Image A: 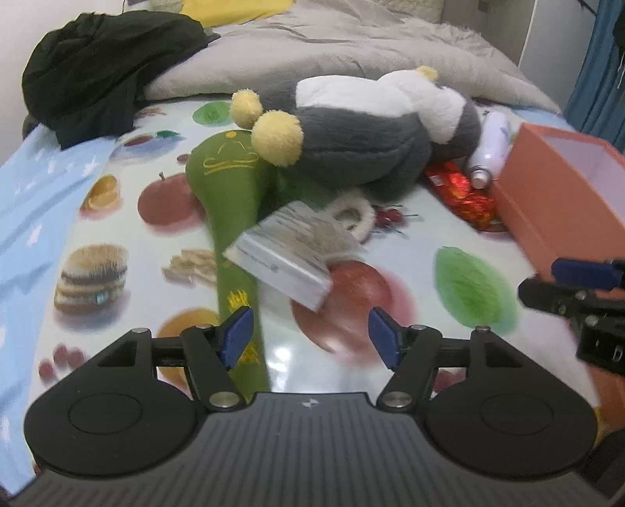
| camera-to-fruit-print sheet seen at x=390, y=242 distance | 11 in |
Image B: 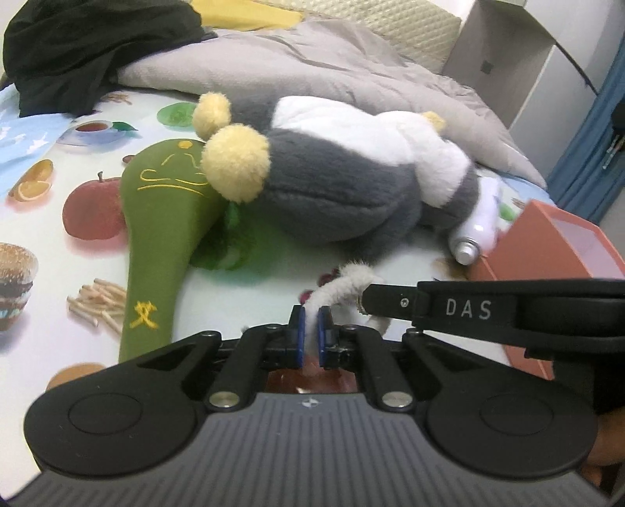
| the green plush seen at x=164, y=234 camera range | 7 in |
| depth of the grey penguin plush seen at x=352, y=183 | 7 in |
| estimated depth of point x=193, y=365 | 3 in |
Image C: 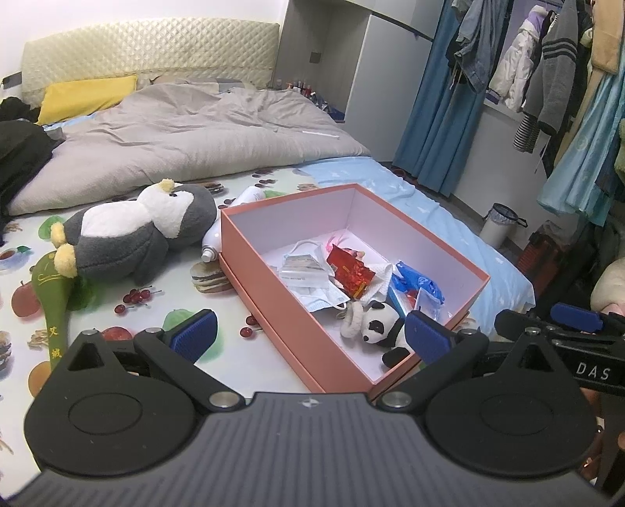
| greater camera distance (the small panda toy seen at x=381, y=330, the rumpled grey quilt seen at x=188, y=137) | The rumpled grey quilt |
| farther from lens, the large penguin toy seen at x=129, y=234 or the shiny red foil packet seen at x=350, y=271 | The shiny red foil packet |
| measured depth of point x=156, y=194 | 18 in |
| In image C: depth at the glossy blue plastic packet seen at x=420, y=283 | 17 in |
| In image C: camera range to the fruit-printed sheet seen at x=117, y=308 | 15 in |
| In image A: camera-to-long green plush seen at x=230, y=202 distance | 10 in |
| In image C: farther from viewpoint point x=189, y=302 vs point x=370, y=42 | Point x=370, y=42 |
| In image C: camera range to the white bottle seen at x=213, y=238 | 19 in |
